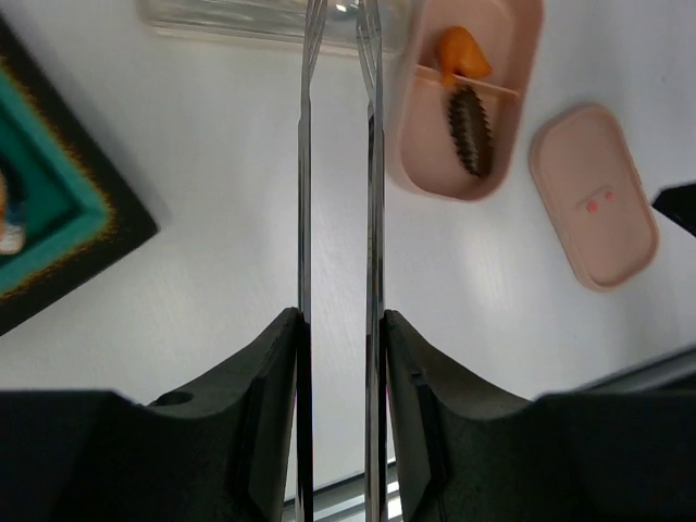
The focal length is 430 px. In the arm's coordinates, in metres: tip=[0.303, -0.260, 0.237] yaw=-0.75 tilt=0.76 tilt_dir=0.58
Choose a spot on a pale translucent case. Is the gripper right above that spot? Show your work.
Pale translucent case: pixel (262, 21)
Spot straight below the gripper: (287, 252)
Error right in the picture ≈ -0.020 m
Error up in the picture ≈ 0.180 m
Picture right, in the arm's axes = (cos(yaw), sin(yaw)) = (cos(-0.75), sin(-0.75)) = (0.732, -0.682)
Picture up, in the arm's axes = (-sin(yaw), cos(yaw)) = (0.682, 0.732)
Move = error right * picture right + error up * picture up = -0.020 * (0.732, -0.682) + 0.180 * (0.682, 0.732) = (0.108, 0.145) m
Goal = tip + move = (0.303, -0.260) + (0.108, 0.145) = (0.411, -0.115) m
Distance to move = sqrt(0.108^2 + 0.145^2) = 0.181 m
Lined up (within 0.02 m)? 0.181 >= 0.02, so no
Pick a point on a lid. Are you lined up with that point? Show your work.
Lid: pixel (585, 176)
Spot straight below the gripper: (287, 252)
Error right in the picture ≈ 0.288 m
Error up in the picture ≈ 0.073 m
Picture right, in the arm's axes = (cos(yaw), sin(yaw)) = (cos(-0.75), sin(-0.75)) = (0.732, -0.682)
Picture up, in the arm's axes = (-sin(yaw), cos(yaw)) = (0.682, 0.732)
Move = error right * picture right + error up * picture up = 0.288 * (0.732, -0.682) + 0.073 * (0.682, 0.732) = (0.261, -0.143) m
Goal = tip + move = (0.303, -0.260) + (0.261, -0.143) = (0.564, -0.403) m
Distance to move = sqrt(0.261^2 + (-0.143)^2) = 0.298 m
Lined up (within 0.02 m)? 0.298 >= 0.02, so no
